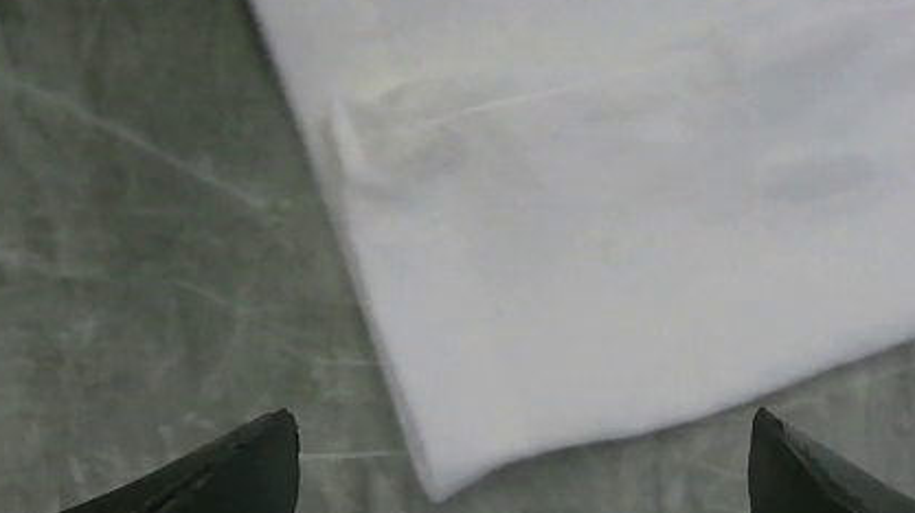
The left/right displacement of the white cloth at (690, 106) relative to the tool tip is 1.6in right.
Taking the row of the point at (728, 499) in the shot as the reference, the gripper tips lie above it.
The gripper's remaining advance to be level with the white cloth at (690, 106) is 4.0in.
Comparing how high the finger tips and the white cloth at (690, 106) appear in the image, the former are lower.
